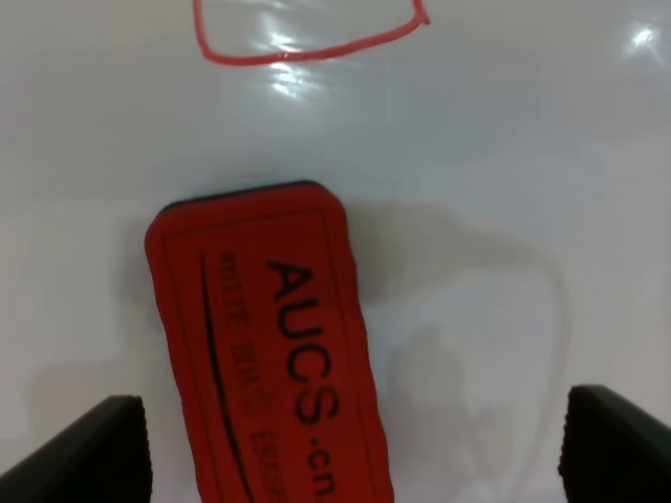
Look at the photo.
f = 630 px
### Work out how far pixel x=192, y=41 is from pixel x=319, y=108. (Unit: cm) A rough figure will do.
4

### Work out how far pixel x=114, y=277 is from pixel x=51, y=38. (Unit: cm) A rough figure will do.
7

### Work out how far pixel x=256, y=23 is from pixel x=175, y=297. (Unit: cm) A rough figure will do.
8

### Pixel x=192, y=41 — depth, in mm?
179

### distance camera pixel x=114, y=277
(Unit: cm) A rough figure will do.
19

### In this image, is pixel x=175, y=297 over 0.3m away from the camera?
no

